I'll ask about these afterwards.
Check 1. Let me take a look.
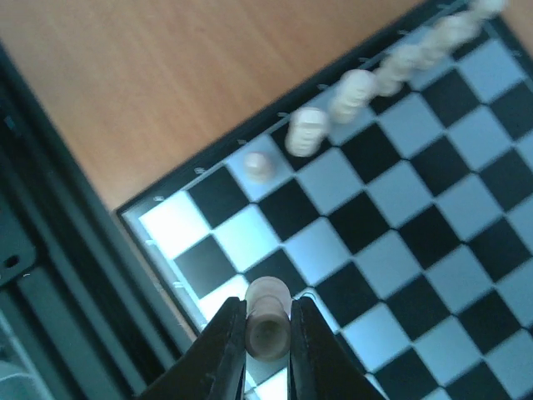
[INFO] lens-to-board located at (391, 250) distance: 203 mm
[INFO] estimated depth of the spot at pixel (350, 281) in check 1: 203 mm
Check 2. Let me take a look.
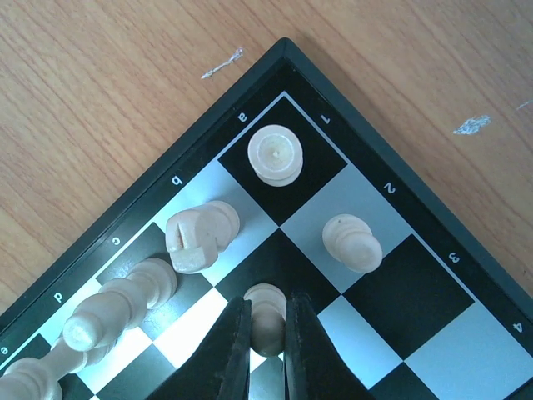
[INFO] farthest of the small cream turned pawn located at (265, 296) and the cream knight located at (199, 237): the small cream turned pawn
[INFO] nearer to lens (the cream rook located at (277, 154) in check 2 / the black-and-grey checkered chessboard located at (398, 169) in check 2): the cream rook
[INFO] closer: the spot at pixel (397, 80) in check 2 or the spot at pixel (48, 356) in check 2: the spot at pixel (48, 356) in check 2
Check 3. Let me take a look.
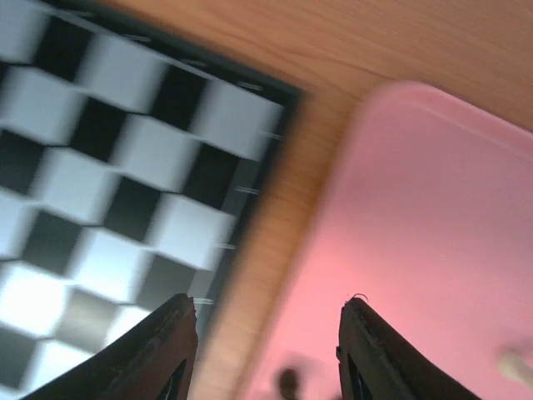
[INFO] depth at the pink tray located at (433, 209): 195 mm
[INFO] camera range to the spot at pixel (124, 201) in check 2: 117 mm
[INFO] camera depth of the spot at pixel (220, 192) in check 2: 113 mm
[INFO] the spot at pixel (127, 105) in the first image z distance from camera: 226 mm
